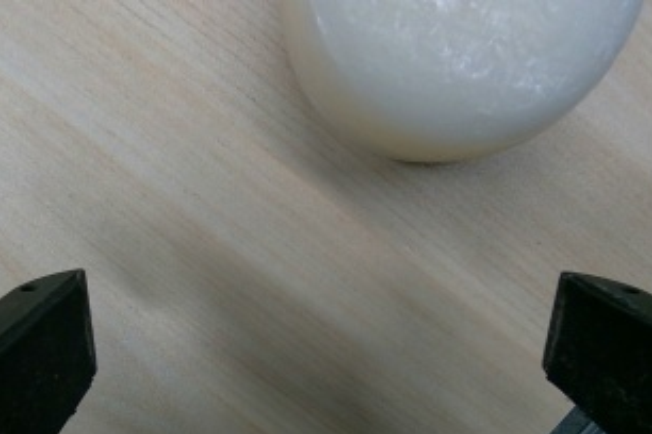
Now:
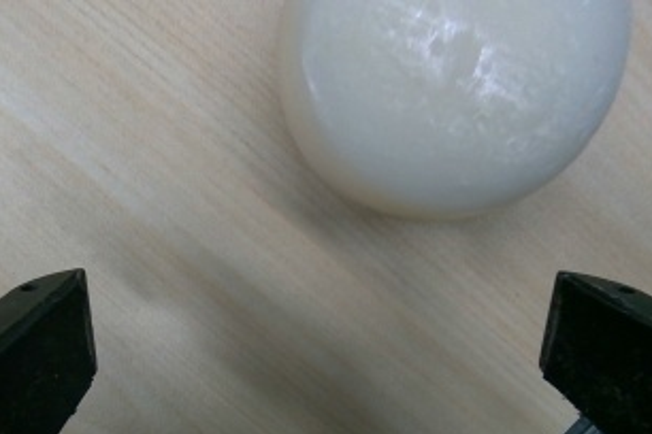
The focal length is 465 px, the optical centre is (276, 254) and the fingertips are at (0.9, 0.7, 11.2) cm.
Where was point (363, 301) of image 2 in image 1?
[381, 256]
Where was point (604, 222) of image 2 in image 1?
[625, 163]
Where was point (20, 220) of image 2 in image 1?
[26, 190]
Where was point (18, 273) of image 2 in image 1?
[26, 245]
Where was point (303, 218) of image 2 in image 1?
[315, 173]
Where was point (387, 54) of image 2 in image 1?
out of view
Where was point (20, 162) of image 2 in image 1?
[23, 130]
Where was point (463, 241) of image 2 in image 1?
[480, 189]
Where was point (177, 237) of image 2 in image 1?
[187, 199]
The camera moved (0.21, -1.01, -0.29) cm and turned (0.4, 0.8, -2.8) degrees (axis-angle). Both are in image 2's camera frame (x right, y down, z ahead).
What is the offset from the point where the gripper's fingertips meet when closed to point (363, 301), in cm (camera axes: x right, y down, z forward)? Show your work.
Same point in image 1: (381, 256)
Lens distortion: small
Without the rotation = (381, 256) rotated by (-0.4, -0.8, 2.8) degrees = (374, 264)
Parallax in y = 264 - 301 = -37 px
Pixels from centre = 264 - 254 = 10 px
Depth = (focal length · move down - pixels from centre · move ahead) / parallax = (465 · (-1.01) - 10 · (-0.29)) / (-37) = (-469.65 - (-2.9)) / (-37) = -466.75 / (-37) = 12.6 cm
Right of the camera = (x - centre x) · depth / focal length = (363 - 276) · 12.6 / 465 = 2.4 cm
Down from the camera = (y - centre y) · depth / focal length = (301 - 254) · 12.6 / 465 = 1.3 cm
From the fingertips = (right, down, depth) - fingertips = (2.4, 1.3, 12.6) - (0.9, 0.7, 11.2) = (1.5, 0.6, 1.4) cm
Would closing now pinch that exact spot? maybe
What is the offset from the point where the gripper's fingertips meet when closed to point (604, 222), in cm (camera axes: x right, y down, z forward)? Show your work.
Same point in image 1: (625, 163)
Lens distortion: small
Without the rotation = (625, 163) rotated by (-0.4, -0.8, 2.8) degrees = (618, 184)
Parallax in y = 184 - 222 = -38 px
Pixels from centre = 184 - 254 = -70 px
Depth = (focal length · move down - pixels from centre · move ahead) / parallax = (465 · (-1.01) - (-70) · (-0.29)) / (-38) = (-469.65 - 20.3) / (-38) = -489.95 / (-38) = 12.9 cm
Right of the camera = (x - centre x) · depth / focal length = (604 - 276) · 12.9 / 465 = 9.1 cm
Down from the camera = (y - centre y) · depth / focal length = (222 - 254) · 12.9 / 465 = -0.9 cm
From the fingertips = (right, down, depth) - fingertips = (9.1, -0.9, 12.9) - (0.9, 0.7, 11.2) = (8.2, -1.6, 1.7) cm
Would closing now pinch that exact spot? no
